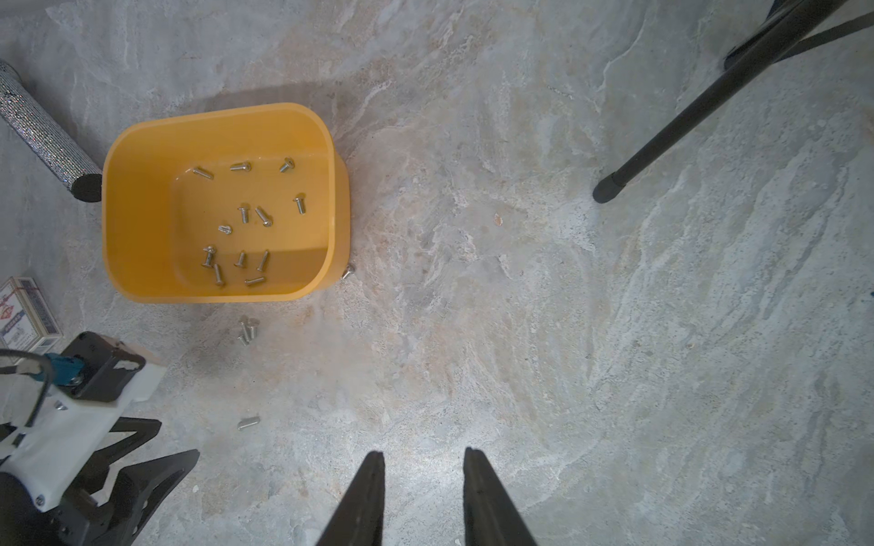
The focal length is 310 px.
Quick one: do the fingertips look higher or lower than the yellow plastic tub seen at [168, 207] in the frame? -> lower
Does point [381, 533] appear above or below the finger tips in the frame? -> below
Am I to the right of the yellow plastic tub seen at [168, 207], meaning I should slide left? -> yes
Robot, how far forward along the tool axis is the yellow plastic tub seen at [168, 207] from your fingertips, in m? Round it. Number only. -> 0.30
